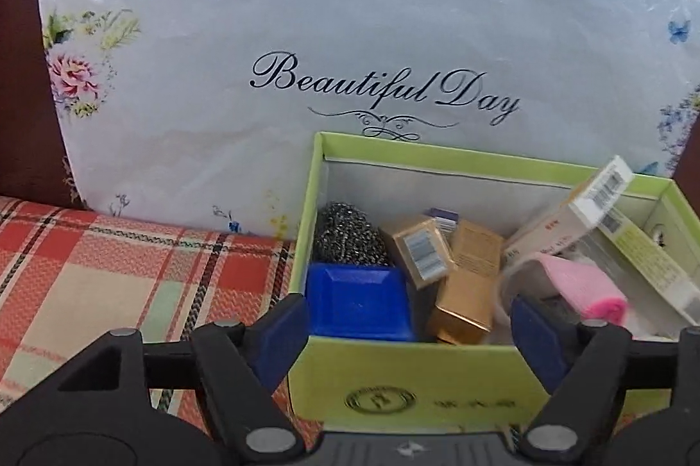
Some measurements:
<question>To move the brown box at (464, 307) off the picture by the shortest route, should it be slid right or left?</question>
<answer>right</answer>
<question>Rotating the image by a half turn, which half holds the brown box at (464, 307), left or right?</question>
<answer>left</answer>
